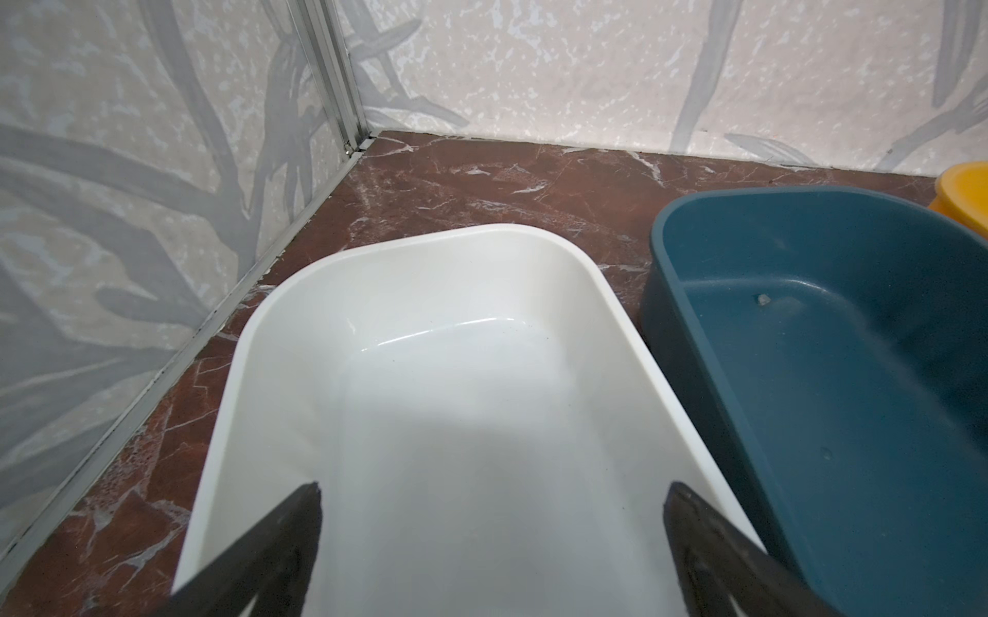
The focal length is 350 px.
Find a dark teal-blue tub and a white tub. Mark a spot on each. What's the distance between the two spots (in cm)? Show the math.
Dark teal-blue tub: pixel (828, 382), depth: about 19.4 cm
White tub: pixel (447, 380), depth: about 20.1 cm
Offset across the image: about 21.5 cm
Depth offset = 20.1 - 19.4 = 0.7 cm
Straight-line distance = sqrt(offset across the image^2 + depth offset^2) = sqrt(21.5^2 + 0.7^2) = 21.5 cm
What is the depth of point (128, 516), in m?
0.17
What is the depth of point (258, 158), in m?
0.33
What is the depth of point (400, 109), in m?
0.42
